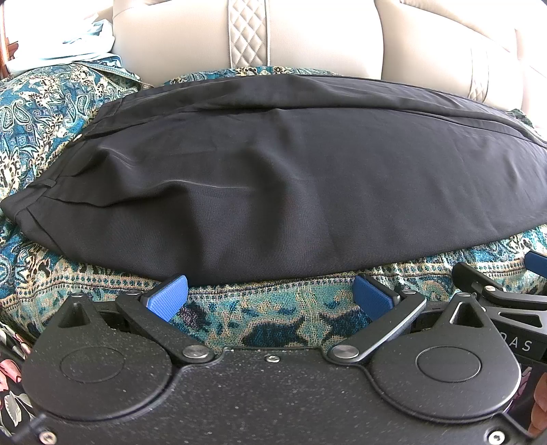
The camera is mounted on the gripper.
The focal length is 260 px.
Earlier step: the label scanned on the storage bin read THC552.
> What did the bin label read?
THC552
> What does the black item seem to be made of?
Smooth, stretchy fabric
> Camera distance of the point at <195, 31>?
Roughly 44.6 centimeters
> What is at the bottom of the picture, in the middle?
It is a dark grey gripper with two blue-tipped jaws.
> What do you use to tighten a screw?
A screwdriver
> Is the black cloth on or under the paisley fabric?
On
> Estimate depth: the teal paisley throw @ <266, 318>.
Roughly 14.5 centimeters
